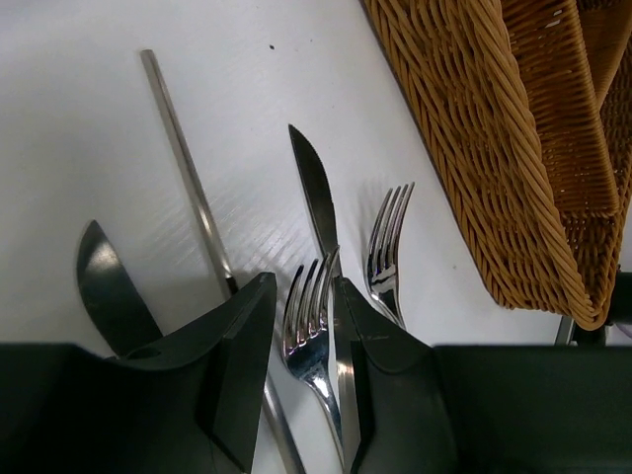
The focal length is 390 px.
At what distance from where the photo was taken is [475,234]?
255 mm

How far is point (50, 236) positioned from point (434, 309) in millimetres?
199

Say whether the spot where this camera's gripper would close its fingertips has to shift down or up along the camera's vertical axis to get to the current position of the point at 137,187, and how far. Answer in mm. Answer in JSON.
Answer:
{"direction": "up", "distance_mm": 33}

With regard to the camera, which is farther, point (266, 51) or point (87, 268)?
point (266, 51)

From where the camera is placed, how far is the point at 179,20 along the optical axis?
0.131 meters

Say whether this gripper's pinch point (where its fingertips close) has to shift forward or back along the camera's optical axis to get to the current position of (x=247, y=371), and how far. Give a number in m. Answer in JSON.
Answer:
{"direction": "back", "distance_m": 0.043}

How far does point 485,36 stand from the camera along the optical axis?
159 mm

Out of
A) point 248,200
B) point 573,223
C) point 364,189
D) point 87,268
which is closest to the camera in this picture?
point 87,268

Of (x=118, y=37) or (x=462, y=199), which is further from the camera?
(x=462, y=199)

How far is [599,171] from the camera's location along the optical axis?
29.2cm

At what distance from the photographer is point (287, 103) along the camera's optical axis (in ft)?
0.533

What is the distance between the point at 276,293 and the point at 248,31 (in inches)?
4.04

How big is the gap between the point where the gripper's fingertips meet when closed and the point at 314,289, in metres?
0.020

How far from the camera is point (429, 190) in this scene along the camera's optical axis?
0.767 ft

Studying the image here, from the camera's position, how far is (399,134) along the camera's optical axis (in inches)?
8.46

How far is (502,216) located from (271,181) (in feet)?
0.489

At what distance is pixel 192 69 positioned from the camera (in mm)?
134

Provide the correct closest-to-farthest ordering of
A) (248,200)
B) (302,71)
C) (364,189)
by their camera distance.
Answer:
(248,200) → (302,71) → (364,189)

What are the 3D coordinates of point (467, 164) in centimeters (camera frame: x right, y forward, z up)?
(8.7, 22.1, 4.4)

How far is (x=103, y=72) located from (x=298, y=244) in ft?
0.299

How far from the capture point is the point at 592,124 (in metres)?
0.273

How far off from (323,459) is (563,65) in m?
0.285

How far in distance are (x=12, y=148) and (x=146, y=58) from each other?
1.91 inches

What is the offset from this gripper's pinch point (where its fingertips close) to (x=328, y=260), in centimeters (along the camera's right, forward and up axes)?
(1.2, 2.4, 0.8)

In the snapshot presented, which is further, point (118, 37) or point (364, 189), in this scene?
point (364, 189)

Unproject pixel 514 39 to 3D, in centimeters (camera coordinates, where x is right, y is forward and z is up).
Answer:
(13.8, 26.6, 13.9)

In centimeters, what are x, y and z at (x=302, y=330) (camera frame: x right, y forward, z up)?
(-0.6, 16.3, -3.8)
